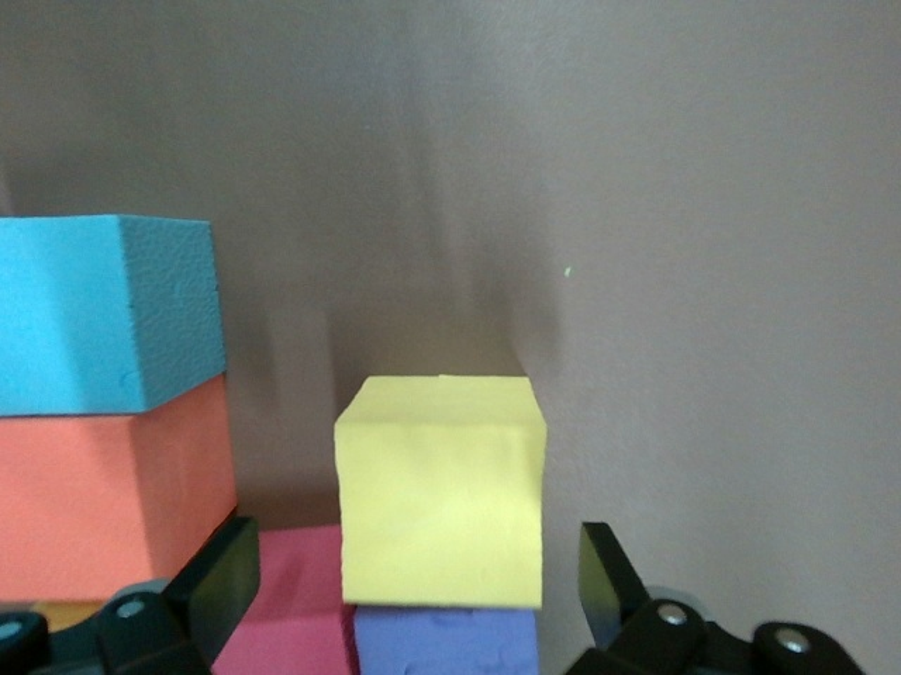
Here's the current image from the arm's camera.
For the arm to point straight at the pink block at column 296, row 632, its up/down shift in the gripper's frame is 31 millimeters down.
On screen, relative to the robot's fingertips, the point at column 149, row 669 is lower.
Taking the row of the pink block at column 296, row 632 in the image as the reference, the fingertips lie above it.
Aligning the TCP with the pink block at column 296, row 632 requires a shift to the left.
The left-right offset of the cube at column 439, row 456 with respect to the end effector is 6 millimeters to the right.
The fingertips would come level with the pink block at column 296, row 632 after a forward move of 7 millimeters.
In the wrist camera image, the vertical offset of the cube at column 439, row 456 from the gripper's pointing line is 30 millimeters up.
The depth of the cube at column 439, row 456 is 158 millimeters.
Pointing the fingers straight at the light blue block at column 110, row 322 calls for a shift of 88 millimeters to the left and 69 millimeters up.
